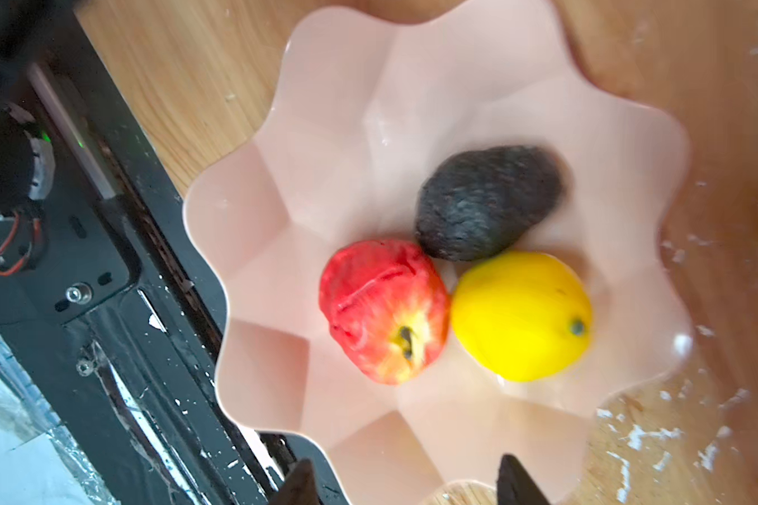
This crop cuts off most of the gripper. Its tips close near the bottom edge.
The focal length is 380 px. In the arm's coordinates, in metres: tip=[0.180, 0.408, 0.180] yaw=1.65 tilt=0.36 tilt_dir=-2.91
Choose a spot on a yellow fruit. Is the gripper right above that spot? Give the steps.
Yellow fruit: pixel (519, 304)
Where the gripper would land: (413, 347)
Offset right in the picture ~ 0.047 m
Offset up in the picture ~ 0.024 m
Picture right, in the arm's axes = (cos(yaw), sin(yaw)) = (cos(1.65), sin(1.65)) = (-0.079, 0.997)
Picture up, in the arm's axes = (-sin(yaw), cos(yaw)) = (-0.997, -0.079)
Move = offset right * picture right + offset up * picture up = 0.047 * (-0.079, 0.997) + 0.024 * (-0.997, -0.079) = (-0.028, 0.045) m
Goal = tip + move = (0.180, 0.408) + (-0.028, 0.045) = (0.152, 0.453) m
Length of the move = sqrt((-0.028)**2 + 0.045**2) = 0.053 m
Lined up (within 0.02 m)? 0.053 >= 0.02, so no
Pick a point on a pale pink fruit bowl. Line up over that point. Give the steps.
Pale pink fruit bowl: pixel (392, 96)
Where the gripper would land: (413, 347)
Offset right in the picture ~ -0.012 m
Offset up in the picture ~ 0.122 m
Picture right, in the arm's axes = (cos(yaw), sin(yaw)) = (cos(1.65), sin(1.65)) = (-0.079, 0.997)
Picture up, in the arm's axes = (-sin(yaw), cos(yaw)) = (-0.997, -0.079)
Move = offset right * picture right + offset up * picture up = -0.012 * (-0.079, 0.997) + 0.122 * (-0.997, -0.079) = (-0.121, -0.022) m
Goal = tip + move = (0.180, 0.408) + (-0.121, -0.022) = (0.059, 0.386) m
Length of the move = sqrt((-0.121)**2 + (-0.022)**2) = 0.123 m
Lined up already (within 0.02 m)? 0.123 >= 0.02, so no
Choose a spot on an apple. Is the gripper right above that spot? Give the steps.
Apple: pixel (384, 304)
Where the gripper would land: (413, 347)
Offset right in the picture ~ -0.013 m
Offset up in the picture ~ 0.022 m
Picture right, in the arm's axes = (cos(yaw), sin(yaw)) = (cos(1.65), sin(1.65)) = (-0.079, 0.997)
Picture up, in the arm's axes = (-sin(yaw), cos(yaw)) = (-0.997, -0.079)
Move = offset right * picture right + offset up * picture up = -0.013 * (-0.079, 0.997) + 0.022 * (-0.997, -0.079) = (-0.021, -0.015) m
Goal = tip + move = (0.180, 0.408) + (-0.021, -0.015) = (0.159, 0.393) m
Length of the move = sqrt((-0.021)**2 + (-0.015)**2) = 0.026 m
Lined up (within 0.02 m)? 0.026 >= 0.02, so no
